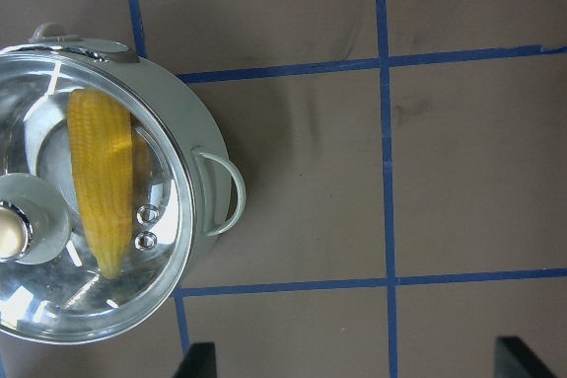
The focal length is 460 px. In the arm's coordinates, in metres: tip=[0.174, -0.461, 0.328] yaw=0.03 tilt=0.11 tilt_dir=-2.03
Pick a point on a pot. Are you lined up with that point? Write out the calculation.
Pot: pixel (193, 129)
Spot straight below the gripper: (345, 176)
Gap right in the picture ≈ -0.127 m
Gap up in the picture ≈ 0.059 m
Picture right, in the arm's axes = (cos(yaw), sin(yaw)) = (cos(0.03), sin(0.03)) = (1.000, 0.030)
Picture up, in the arm's axes = (-sin(yaw), cos(yaw)) = (-0.030, 1.000)
Move = gap right × picture right + gap up × picture up = -0.127 × (1.000, 0.030) + 0.059 × (-0.030, 1.000) = (-0.129, 0.055) m
Goal = tip + move = (0.174, -0.461) + (-0.129, 0.055) = (0.045, -0.406) m
Distance to move = √((-0.129)² + 0.055²) = 0.140 m
Lined up (within 0.02 m)? 0.140 ≥ 0.02, so no
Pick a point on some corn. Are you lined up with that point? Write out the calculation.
Corn: pixel (104, 180)
Spot straight below the gripper: (345, 176)
Gap right in the picture ≈ -0.211 m
Gap up in the picture ≈ 0.015 m
Picture right, in the arm's axes = (cos(yaw), sin(yaw)) = (cos(0.03), sin(0.03)) = (1.000, 0.030)
Picture up, in the arm's axes = (-sin(yaw), cos(yaw)) = (-0.030, 1.000)
Move = gap right × picture right + gap up × picture up = -0.211 × (1.000, 0.030) + 0.015 × (-0.030, 1.000) = (-0.211, 0.009) m
Goal = tip + move = (0.174, -0.461) + (-0.211, 0.009) = (-0.037, -0.452) m
Distance to move = √((-0.211)² + 0.009²) = 0.211 m
Lined up (within 0.02 m)? 0.211 ≥ 0.02, so no
